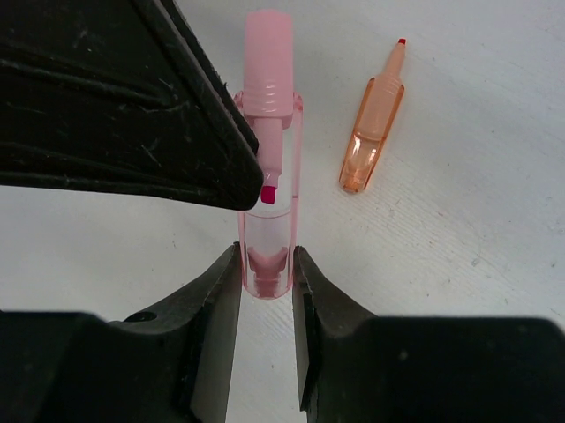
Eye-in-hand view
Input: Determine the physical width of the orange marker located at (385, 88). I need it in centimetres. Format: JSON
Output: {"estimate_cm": 2.5}
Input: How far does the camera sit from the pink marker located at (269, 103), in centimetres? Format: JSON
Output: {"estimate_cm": 12.4}
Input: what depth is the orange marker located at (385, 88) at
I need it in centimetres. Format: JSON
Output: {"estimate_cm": 24.5}
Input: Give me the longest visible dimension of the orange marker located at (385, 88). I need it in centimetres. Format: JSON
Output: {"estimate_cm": 11.9}
